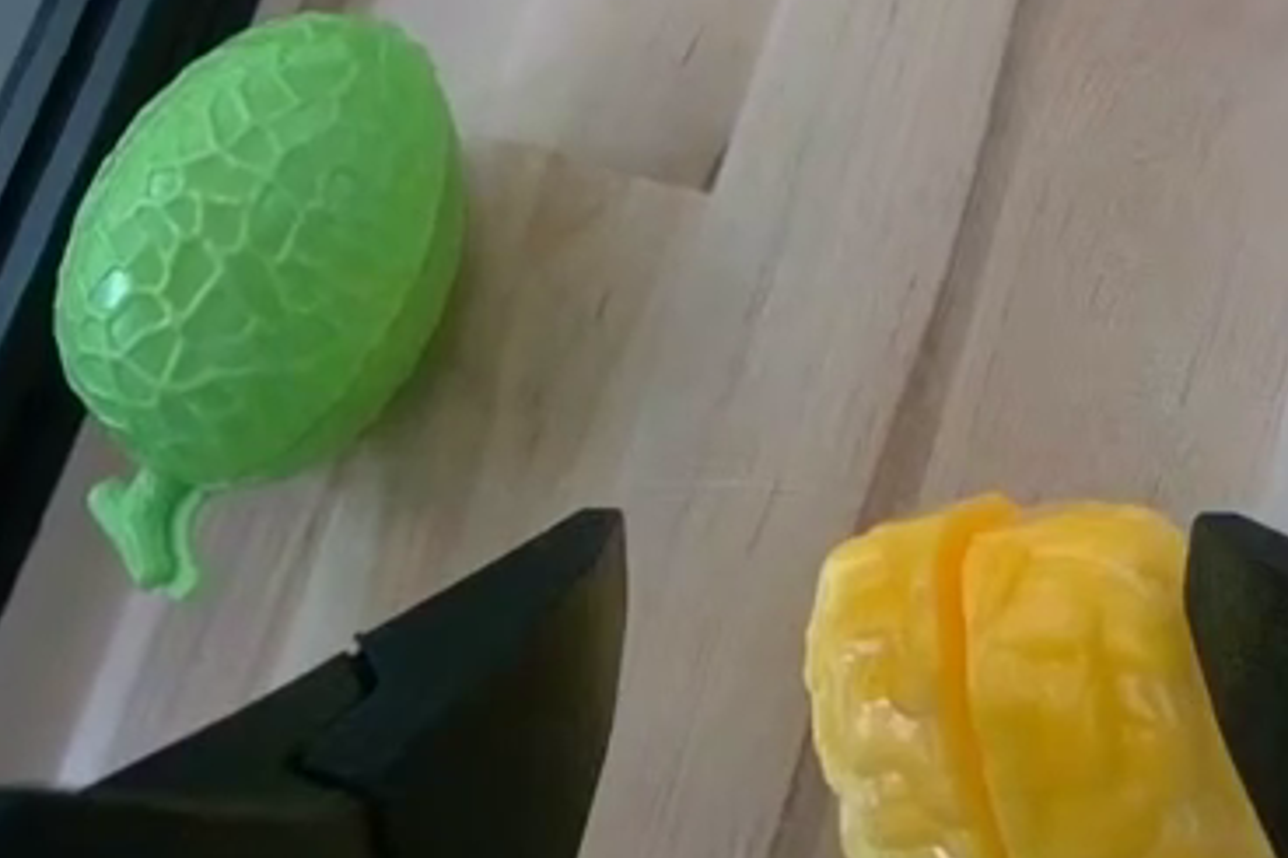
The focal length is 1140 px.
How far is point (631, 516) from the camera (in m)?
0.17
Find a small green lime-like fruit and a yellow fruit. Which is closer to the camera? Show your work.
Small green lime-like fruit: pixel (257, 267), depth: about 14.1 cm
Yellow fruit: pixel (1058, 856), depth: about 10.9 cm
Compare the depths: 10.9 < 14.1
Answer: yellow fruit
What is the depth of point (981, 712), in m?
0.11
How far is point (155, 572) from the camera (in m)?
0.15
